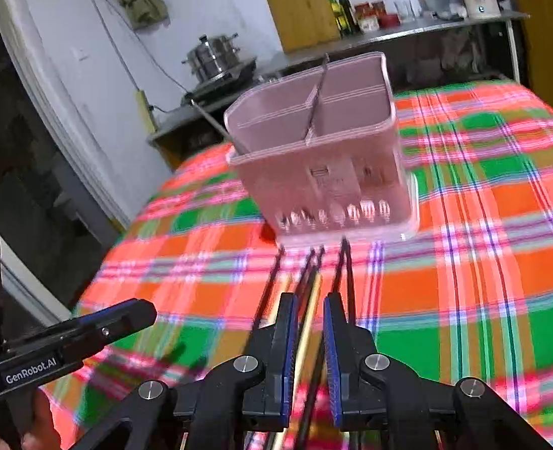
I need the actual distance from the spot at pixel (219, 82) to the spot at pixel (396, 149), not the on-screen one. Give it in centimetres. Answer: 123.6 centimetres
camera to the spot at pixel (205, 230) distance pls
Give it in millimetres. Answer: 400 millimetres
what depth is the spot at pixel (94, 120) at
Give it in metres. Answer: 1.164 metres
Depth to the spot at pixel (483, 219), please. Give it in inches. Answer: 8.7 inches
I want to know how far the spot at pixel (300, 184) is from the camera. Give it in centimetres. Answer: 25.4 centimetres
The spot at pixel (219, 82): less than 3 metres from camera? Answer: Yes
